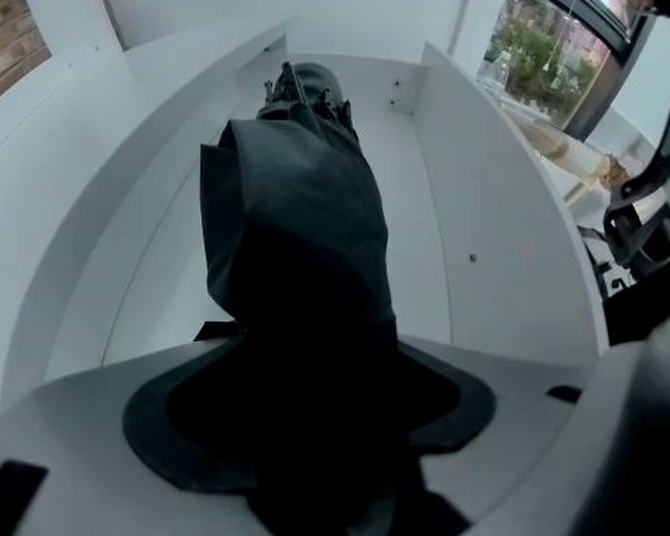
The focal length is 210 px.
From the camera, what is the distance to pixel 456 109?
0.155m

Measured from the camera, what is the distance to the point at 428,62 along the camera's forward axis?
195 mm

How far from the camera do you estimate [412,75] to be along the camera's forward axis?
0.704 ft

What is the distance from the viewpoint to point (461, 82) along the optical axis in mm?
137

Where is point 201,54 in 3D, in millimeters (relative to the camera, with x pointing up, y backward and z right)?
(178, -103, -110)

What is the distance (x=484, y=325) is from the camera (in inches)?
5.02

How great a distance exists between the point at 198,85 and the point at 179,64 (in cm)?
9.6

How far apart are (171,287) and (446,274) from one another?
0.777 feet

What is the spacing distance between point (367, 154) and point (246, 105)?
0.217m

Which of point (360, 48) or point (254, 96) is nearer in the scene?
point (254, 96)

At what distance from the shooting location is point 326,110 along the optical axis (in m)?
0.089

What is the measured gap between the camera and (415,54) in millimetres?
393

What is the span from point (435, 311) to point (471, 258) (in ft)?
0.163

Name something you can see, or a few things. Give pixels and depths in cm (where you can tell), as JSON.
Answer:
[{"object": "folded black umbrella", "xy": [299, 224]}, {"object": "open white drawer", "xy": [481, 253], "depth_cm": 13.6}, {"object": "window", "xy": [552, 55]}]

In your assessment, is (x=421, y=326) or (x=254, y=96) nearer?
(x=421, y=326)

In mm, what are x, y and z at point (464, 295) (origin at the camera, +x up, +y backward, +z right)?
(-23, -153, 98)

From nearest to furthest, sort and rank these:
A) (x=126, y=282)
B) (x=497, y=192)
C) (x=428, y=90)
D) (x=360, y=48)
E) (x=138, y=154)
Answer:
1. (x=138, y=154)
2. (x=497, y=192)
3. (x=126, y=282)
4. (x=428, y=90)
5. (x=360, y=48)

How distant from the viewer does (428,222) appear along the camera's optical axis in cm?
19.9
